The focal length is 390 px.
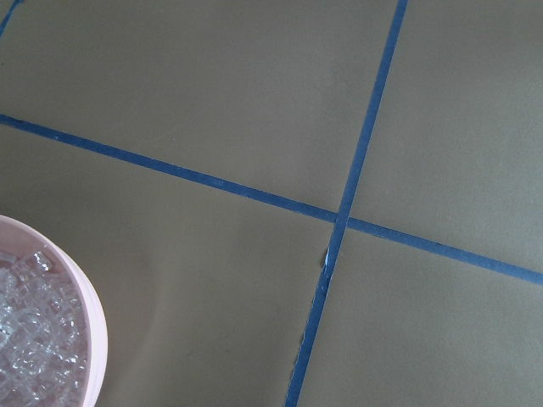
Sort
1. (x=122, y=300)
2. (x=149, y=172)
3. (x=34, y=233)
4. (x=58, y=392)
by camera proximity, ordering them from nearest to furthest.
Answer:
(x=34, y=233), (x=58, y=392), (x=122, y=300), (x=149, y=172)

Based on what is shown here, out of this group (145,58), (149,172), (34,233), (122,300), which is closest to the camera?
(34,233)

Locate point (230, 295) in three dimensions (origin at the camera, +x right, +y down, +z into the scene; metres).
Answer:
(-0.037, 0.082, 0.346)

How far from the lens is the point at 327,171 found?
1.227 ft

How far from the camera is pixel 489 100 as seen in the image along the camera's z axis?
0.390 meters

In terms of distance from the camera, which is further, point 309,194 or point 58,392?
point 309,194

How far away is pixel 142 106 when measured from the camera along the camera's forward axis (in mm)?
394

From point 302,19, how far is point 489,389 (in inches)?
15.41

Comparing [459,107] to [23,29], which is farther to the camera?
[23,29]

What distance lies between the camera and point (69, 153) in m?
0.382

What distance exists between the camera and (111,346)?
0.336m

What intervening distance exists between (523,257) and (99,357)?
35.9cm

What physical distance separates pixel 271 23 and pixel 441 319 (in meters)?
0.336

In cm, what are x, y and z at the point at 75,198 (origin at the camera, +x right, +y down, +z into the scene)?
(-18.6, -0.3, 37.0)

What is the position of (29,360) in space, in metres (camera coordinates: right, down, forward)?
(-0.181, 0.118, 0.290)

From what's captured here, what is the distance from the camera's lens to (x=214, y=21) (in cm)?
41.8

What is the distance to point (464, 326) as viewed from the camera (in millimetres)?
337

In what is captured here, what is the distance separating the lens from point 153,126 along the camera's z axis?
0.388 metres

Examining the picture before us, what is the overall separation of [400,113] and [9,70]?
40.3 cm

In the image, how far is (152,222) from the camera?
1.193 feet

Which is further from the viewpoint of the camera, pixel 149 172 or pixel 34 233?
pixel 149 172

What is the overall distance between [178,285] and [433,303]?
8.83 inches

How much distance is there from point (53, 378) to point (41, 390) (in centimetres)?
1.2
